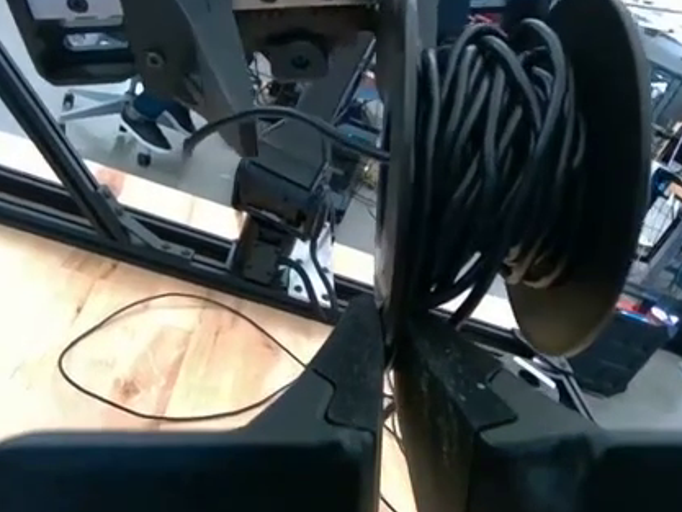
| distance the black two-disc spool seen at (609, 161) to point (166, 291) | 18.0 inches. |
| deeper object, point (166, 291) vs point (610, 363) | Point (610, 363). |
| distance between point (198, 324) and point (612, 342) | 83.6 inches. |
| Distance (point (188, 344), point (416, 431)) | 15.6 inches. |
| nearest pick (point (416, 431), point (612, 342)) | Point (416, 431). |
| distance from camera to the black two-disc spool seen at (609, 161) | 3.9 inches. |
